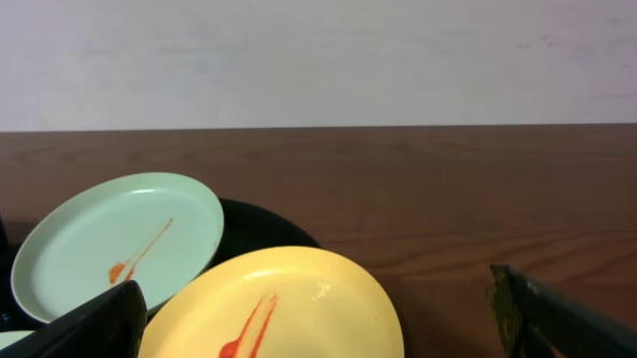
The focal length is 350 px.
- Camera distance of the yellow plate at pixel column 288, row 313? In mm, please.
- 268 millimetres.
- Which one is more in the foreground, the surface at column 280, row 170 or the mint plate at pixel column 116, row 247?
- The mint plate at pixel column 116, row 247.
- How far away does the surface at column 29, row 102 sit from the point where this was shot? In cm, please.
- 61.7 centimetres.
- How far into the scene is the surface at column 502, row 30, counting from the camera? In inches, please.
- 21.4 inches.
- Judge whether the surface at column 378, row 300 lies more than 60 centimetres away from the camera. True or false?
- False.
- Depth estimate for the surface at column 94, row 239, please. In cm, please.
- 34.0 centimetres.
